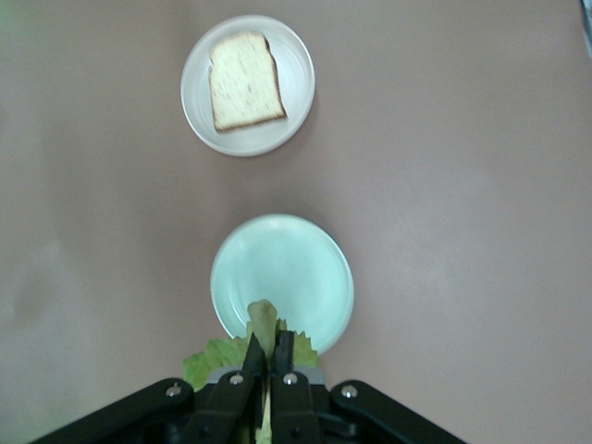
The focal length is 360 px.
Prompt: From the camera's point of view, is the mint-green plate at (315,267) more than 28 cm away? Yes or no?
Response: Yes

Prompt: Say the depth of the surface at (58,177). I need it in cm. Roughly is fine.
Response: Approximately 59 cm

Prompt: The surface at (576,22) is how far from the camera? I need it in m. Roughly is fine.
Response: Approximately 0.45 m

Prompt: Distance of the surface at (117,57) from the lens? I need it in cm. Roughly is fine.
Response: Approximately 58 cm

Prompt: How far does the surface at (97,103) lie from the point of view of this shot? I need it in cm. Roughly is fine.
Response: Approximately 58 cm

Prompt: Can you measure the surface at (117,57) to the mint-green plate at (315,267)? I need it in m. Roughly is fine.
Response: Approximately 0.47 m

